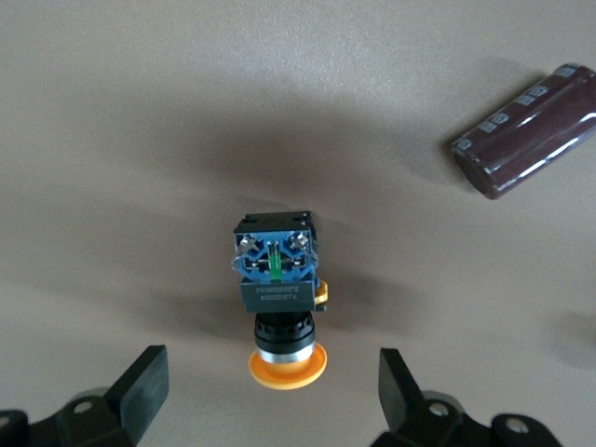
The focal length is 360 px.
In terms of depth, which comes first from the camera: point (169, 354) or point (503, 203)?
Point (503, 203)
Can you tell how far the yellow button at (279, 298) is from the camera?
15.8 cm
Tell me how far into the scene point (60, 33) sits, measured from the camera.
15.1 cm
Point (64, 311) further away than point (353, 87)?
Yep
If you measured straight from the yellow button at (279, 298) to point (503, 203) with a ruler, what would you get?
11.4 cm
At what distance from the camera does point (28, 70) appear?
15.7 cm
